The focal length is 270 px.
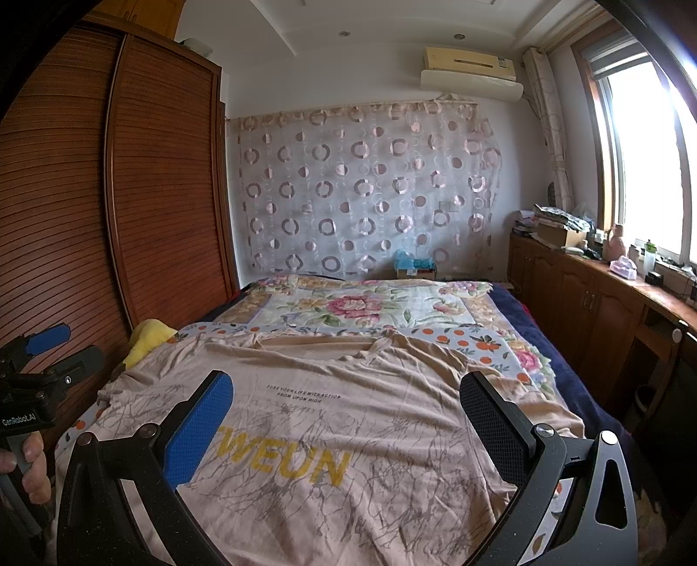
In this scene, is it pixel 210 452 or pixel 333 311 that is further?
pixel 333 311

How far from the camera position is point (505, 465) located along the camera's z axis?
0.064 meters

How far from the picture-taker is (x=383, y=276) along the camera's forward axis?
220.2 centimetres

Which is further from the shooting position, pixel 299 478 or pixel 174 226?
pixel 174 226

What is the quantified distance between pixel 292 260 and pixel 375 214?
79.7 cm

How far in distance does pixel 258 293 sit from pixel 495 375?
48.96 inches

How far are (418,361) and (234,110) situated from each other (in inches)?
100.30

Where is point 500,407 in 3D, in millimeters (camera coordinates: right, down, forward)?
(52, 38, 76)

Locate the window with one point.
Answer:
(651,152)

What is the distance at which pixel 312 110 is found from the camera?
1782 millimetres

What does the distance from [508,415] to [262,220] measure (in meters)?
2.336

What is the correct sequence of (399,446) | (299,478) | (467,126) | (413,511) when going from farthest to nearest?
1. (467,126)
2. (399,446)
3. (299,478)
4. (413,511)

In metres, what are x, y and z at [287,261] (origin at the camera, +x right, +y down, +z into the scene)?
(-0.512, -0.309, 2.262)

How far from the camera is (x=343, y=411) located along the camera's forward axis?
30.1 centimetres

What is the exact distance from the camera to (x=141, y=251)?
2.538 ft

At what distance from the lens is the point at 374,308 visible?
4.000 feet

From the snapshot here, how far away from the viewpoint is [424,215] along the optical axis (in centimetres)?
199.6

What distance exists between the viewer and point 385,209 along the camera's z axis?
2.021m
